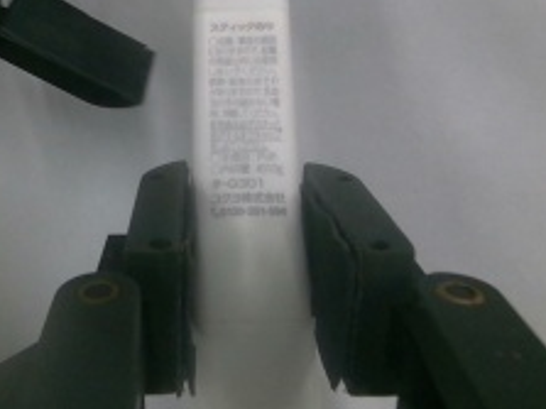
**Question:** Let me know the depth of the white printed stick seen at column 238, row 126. Give it in centimetres. Return JSON.
**Answer:** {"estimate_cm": 8.2}

**Question:** What distance separates the surface at column 47, row 209 from the camera, in centimetres? Return JSON.
**Answer:** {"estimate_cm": 16.2}

**Question:** Given the surface at column 351, row 219 and the surface at column 461, row 172, return the one farther from the camera. Return JSON.
**Answer:** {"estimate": "surface at column 461, row 172"}

**Question:** Is it the surface at column 363, row 60 or the surface at column 534, row 393 that's farther from the camera? Return JSON.
**Answer:** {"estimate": "surface at column 363, row 60"}

**Question:** what is distance of the surface at column 72, row 202 to the camera
Give it in centimetres. Return JSON.
**Answer:** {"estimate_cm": 16.2}

**Question:** what is distance of the surface at column 206, row 209 to the camera
Give it in centimetres. Return JSON.
**Answer:** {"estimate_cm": 8.2}

**Question:** In the actual world, the surface at column 363, row 60 is how far from the surface at column 47, row 209, in centimetres? Return JSON.
**Answer:** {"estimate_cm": 10.9}

